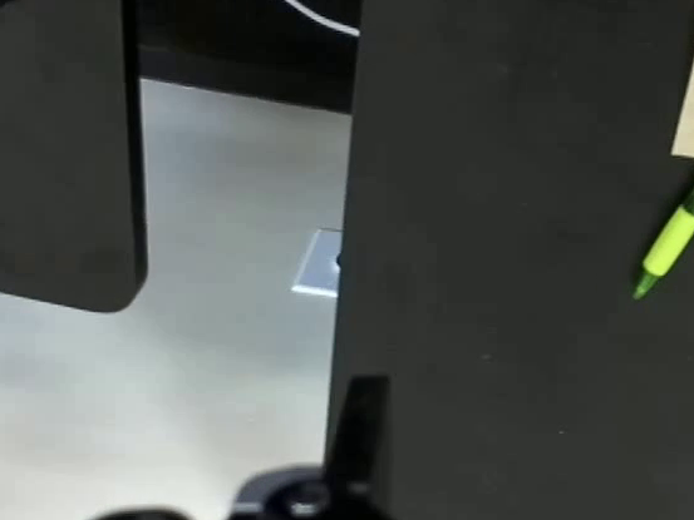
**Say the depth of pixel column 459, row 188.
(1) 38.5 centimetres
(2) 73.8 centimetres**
1

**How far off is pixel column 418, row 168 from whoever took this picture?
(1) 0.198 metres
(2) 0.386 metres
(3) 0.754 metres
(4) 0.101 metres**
2

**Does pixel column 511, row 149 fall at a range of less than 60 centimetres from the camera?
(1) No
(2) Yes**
2

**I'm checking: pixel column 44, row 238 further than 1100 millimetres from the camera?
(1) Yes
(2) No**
2

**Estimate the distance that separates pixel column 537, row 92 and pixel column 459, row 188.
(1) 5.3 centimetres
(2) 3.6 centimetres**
1

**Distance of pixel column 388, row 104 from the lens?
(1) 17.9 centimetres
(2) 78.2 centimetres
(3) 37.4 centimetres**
3

